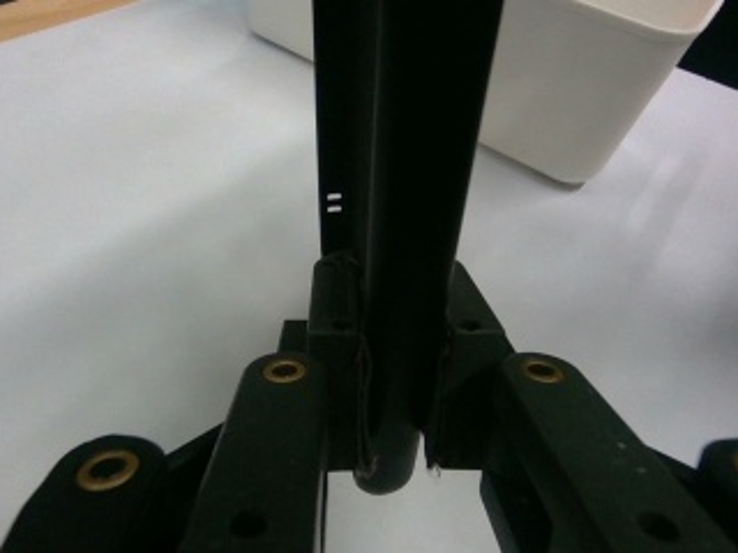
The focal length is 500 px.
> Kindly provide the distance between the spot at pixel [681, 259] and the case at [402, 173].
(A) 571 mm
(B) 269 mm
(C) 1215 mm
B
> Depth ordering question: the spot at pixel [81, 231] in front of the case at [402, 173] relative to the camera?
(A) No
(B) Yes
A
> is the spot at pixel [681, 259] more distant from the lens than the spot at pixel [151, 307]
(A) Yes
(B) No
A
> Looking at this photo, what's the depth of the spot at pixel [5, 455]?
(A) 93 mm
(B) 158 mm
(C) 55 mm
B
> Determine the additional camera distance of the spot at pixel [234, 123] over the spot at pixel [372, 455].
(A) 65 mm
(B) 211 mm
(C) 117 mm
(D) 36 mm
B
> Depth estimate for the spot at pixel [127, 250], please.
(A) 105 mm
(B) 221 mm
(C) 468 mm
B
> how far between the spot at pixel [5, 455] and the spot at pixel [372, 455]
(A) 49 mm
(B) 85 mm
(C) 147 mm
C
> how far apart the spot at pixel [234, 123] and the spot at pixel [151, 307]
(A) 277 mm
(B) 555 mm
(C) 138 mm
C
